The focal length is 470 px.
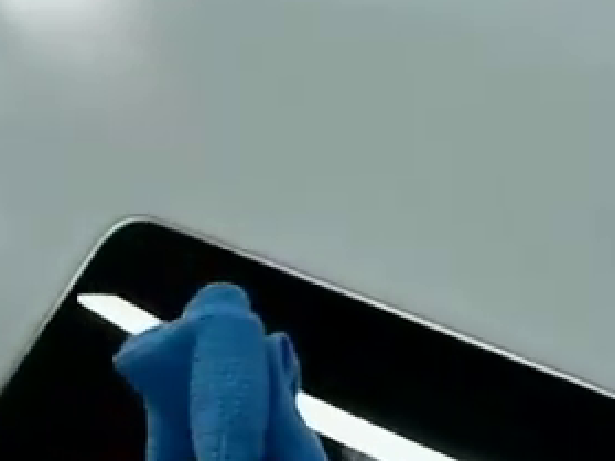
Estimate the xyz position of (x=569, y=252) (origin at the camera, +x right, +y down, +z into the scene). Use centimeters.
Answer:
(9.9, 0.6, 15.4)

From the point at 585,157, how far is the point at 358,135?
103 millimetres

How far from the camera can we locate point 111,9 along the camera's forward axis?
1.012ft

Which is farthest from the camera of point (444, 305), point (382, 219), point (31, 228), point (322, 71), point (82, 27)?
point (82, 27)

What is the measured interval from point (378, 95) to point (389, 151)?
3.5cm

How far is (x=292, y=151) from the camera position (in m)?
0.195

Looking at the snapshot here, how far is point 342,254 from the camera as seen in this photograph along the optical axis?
164 millimetres

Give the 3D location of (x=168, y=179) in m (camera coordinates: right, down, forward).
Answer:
(-0.060, -0.023, 0.195)

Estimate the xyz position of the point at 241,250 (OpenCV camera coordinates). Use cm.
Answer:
(-2.4, 0.7, 16.6)

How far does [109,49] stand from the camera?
0.894 feet

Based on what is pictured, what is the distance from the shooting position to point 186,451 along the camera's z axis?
0.108 metres

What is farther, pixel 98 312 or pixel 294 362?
pixel 98 312

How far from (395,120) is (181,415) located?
0.485 feet

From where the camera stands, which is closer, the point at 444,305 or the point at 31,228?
the point at 444,305

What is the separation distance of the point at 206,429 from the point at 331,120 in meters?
0.145

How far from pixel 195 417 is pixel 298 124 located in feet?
0.456

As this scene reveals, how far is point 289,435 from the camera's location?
0.351 feet

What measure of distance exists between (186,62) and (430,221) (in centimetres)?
16.3

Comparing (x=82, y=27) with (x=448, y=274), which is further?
(x=82, y=27)

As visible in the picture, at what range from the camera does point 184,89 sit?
0.759ft

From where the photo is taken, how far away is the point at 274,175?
189 millimetres

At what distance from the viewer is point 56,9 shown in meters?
0.338

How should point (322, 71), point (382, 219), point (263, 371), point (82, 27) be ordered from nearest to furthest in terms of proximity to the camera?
point (263, 371) → point (382, 219) → point (322, 71) → point (82, 27)
